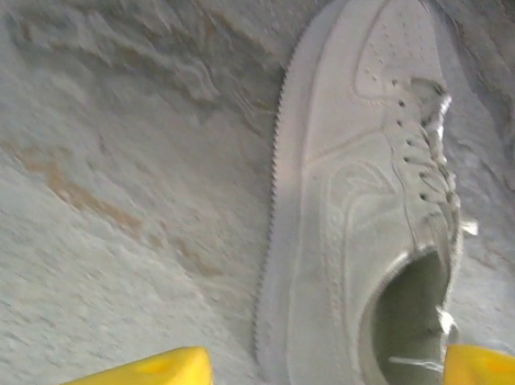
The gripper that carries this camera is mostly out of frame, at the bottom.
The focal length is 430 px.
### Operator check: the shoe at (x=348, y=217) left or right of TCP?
right

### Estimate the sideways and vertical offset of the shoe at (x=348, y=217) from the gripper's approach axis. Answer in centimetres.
right by 1.2, down by 3.1

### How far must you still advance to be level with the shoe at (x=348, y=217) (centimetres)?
13.4

